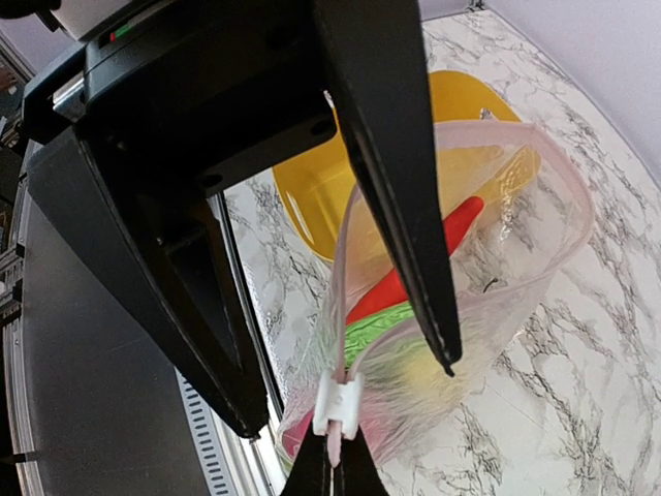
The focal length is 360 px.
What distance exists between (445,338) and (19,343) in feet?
2.623

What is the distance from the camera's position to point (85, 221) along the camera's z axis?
0.061 metres

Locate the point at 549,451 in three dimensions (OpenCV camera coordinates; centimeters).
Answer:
(28.1, 25.4, 32.6)

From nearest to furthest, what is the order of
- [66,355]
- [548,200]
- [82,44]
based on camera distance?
1. [82,44]
2. [548,200]
3. [66,355]

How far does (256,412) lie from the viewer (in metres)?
0.078

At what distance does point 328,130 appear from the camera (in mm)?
113

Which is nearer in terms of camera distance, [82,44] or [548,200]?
[82,44]

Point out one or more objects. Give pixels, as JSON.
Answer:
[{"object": "pinkish zipper", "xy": [340, 280]}]

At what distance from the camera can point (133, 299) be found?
6.5cm

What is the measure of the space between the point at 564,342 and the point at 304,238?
0.358 metres

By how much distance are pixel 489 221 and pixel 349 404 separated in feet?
1.452

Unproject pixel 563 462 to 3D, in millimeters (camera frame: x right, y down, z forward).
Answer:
(300, 271, 314)

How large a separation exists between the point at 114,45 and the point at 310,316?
41.6 cm

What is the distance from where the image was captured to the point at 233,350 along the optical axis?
0.282ft

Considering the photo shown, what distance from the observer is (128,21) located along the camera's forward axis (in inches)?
2.36

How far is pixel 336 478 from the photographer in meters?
0.064

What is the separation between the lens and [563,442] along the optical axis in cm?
32.5

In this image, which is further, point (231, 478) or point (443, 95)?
point (443, 95)
